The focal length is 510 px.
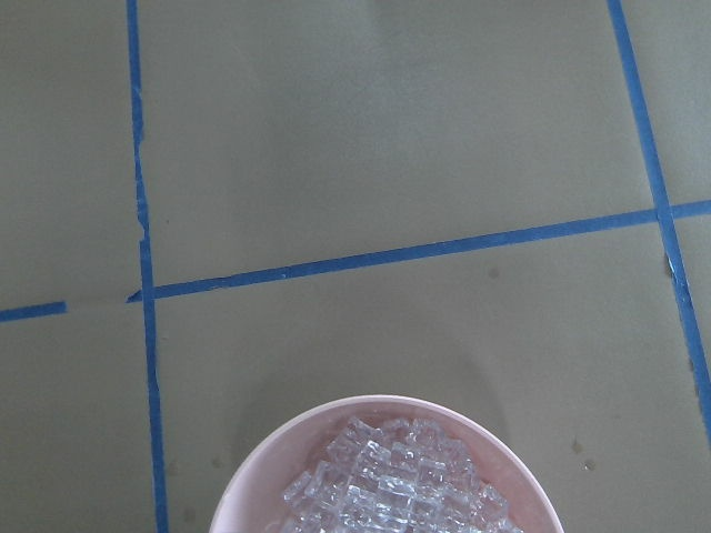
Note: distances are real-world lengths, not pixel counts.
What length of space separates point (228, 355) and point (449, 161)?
23.2cm

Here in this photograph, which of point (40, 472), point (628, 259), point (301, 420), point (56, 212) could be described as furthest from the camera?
point (56, 212)

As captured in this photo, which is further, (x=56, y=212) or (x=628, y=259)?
(x=56, y=212)

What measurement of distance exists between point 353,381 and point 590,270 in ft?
0.64

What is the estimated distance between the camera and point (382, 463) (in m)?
0.34

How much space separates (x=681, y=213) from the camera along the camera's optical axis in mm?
381

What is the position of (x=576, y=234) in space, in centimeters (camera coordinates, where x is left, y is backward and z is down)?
(-16.5, -38.7, -2.3)

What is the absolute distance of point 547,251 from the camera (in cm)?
38.8

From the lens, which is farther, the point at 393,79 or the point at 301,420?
the point at 393,79

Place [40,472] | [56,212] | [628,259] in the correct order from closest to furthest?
[628,259]
[40,472]
[56,212]

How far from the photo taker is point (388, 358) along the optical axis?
39.0 cm

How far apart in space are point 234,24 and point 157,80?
0.08m

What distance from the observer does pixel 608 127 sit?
0.40m

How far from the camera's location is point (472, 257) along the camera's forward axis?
39.4cm

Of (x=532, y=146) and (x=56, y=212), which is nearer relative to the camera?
(x=532, y=146)

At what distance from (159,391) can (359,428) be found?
17.1 cm

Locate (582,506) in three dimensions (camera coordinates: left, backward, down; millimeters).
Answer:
(-159, -360, 170)

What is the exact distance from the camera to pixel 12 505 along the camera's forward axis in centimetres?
40.8

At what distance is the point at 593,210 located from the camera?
15.28 inches

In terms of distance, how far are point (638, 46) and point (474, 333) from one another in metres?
0.26

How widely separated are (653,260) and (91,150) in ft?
1.52

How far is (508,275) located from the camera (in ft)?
1.27

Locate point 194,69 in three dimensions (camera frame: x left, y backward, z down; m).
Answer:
(0.140, -0.444, -0.169)
